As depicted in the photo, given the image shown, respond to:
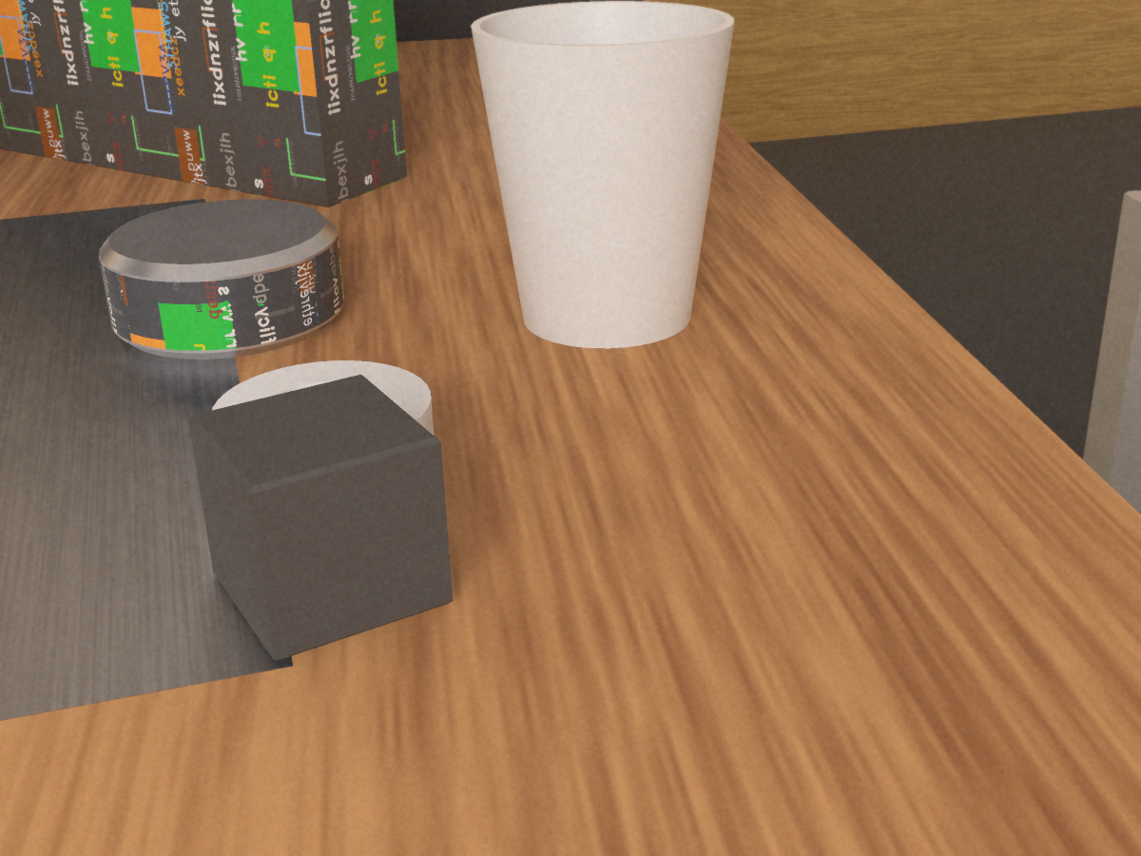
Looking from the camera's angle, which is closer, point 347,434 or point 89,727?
point 89,727

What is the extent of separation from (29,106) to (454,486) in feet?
1.533

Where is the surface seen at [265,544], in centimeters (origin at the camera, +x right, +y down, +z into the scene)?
(-6.7, 2.6, 30.2)

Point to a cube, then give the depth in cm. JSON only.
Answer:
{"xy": [323, 512], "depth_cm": 30.6}

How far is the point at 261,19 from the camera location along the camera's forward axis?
620 mm

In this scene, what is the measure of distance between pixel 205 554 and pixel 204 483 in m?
0.035

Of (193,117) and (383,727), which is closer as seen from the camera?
(383,727)

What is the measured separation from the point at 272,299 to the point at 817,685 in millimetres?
254

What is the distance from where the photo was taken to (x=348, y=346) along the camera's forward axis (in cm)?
48.8

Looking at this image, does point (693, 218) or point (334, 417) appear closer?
point (334, 417)

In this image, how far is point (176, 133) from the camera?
67.9 centimetres

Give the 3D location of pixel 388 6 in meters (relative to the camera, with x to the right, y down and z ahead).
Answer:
(-0.086, -0.199, 0.648)

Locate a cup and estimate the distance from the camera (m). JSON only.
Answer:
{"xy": [605, 160], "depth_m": 0.442}

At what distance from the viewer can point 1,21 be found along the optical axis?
0.718 meters

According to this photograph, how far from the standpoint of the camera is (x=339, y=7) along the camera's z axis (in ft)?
2.034

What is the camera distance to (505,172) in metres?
0.466

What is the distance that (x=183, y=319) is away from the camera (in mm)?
469

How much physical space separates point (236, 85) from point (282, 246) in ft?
0.657

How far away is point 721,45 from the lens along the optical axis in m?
0.444
